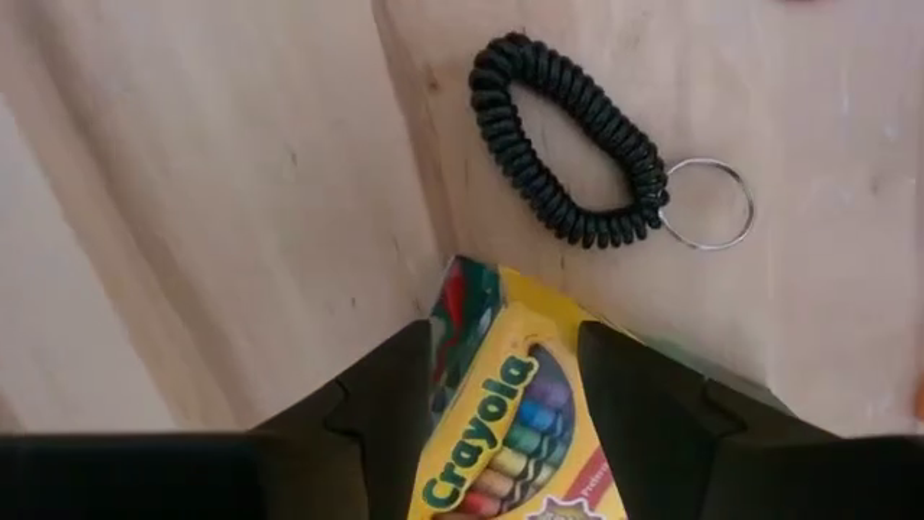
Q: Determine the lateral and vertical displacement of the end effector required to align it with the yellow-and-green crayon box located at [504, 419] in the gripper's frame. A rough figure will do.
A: The move is 1 millimeter to the left and 19 millimeters down.
